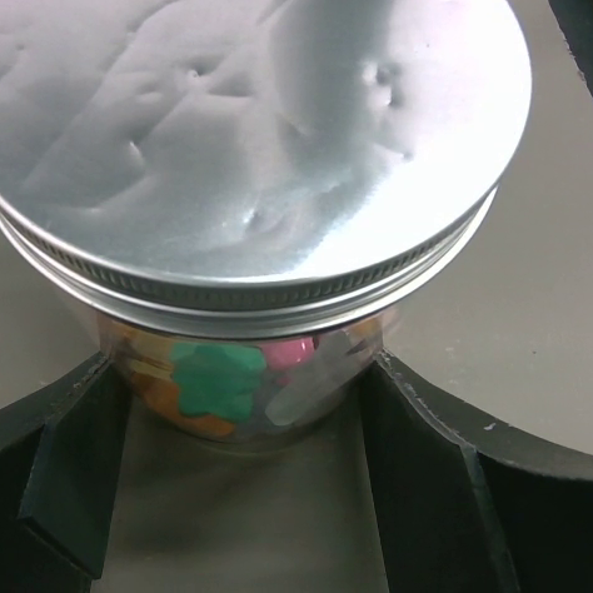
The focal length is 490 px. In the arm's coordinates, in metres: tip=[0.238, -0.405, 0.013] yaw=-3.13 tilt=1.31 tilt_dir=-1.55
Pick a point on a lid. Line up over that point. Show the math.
Lid: at (235, 164)
Where the gripper would land: (243, 356)
Gap right in the image ≈ 0.005 m
Gap up in the image ≈ -0.006 m (measured parallel to the ground, though from here the point appears above the landing spot)
Image right, in the arm's axes = (cos(yaw), sin(yaw)) = (cos(-3.13), sin(-3.13)) = (-1.000, -0.012)
Image up, in the arm's axes = (-sin(yaw), cos(yaw)) = (0.012, -1.000)
Move = gap right · image right + gap up · image up = 0.005 · (-1.000, -0.012) + (-0.006) · (0.012, -1.000) = (-0.005, 0.006) m
New position = tip + move = (0.238, -0.405) + (-0.005, 0.006) = (0.233, -0.399) m
Distance to move = √((-0.005)² + 0.006²) = 0.008 m
Lined up to begin with (within 0.02 m)? 0.008 < 0.02, so yes
